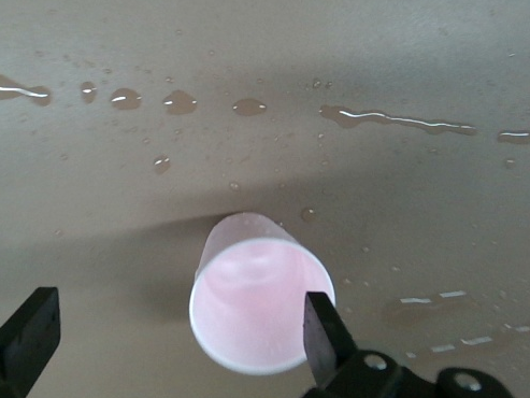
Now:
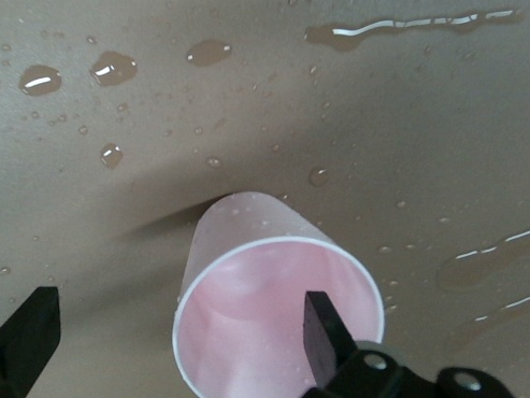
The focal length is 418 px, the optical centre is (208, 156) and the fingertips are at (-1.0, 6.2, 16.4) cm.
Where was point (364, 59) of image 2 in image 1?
[359, 136]
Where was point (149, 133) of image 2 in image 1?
[193, 155]
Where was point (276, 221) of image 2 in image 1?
[275, 233]
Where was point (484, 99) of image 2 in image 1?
[439, 184]
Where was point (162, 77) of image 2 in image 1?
[212, 117]
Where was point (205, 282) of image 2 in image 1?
[215, 269]
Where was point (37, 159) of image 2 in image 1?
[106, 155]
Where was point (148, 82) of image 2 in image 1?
[202, 118]
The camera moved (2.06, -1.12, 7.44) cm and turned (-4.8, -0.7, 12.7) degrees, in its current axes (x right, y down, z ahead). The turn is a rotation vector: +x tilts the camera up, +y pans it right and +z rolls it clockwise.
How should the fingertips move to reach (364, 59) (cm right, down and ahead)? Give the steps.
Match in image 1: (359, 136)
Lens distortion: small, but there's too little parallax to triangulate reliably
Depth by eye ≈ 21.1 cm
Right of the camera = (x - centre x) · depth / focal length = (364 - 208) · 21.1 / 418 = 7.9 cm
Down from the camera = (y - centre y) · depth / focal length = (59 - 156) · 21.1 / 418 = -4.9 cm
Offset = (right, down, depth) - fingertips = (7.9, -4.9, 21.1) - (-1.0, 6.2, 16.4) = (8.9, -11.1, 4.7) cm
Would the fingertips close on that exact spot? no
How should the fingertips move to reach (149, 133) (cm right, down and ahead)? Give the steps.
Match in image 1: (193, 155)
Lens distortion: small
Corrected for the turn = (193, 155) rotated by (4.8, 0.7, -12.7) degrees = (194, 123)
Parallax in x = 194 - 149 = 45 px
Pixels from centre = 194 - 208 = -14 px
Depth = (focal length · move right - pixels from centre · move ahead) / parallax = (418 · 2.06 - (-14) · 7.44) / 45 = (861.08 - (-104.16)) / 45 = 965.24 / 45 = 21.4 cm
Right of the camera = (x - centre x) · depth / focal length = (149 - 208) · 21.4 / 418 = -3.0 cm
Down from the camera = (y - centre y) · depth / focal length = (133 - 156) · 21.4 / 418 = -1.2 cm
Offset = (right, down, depth) - fingertips = (-3.0, -1.2, 21.4) - (-1.0, 6.2, 16.4) = (-2.0, -7.4, 5.0) cm
Would the fingertips close on that exact spot? no
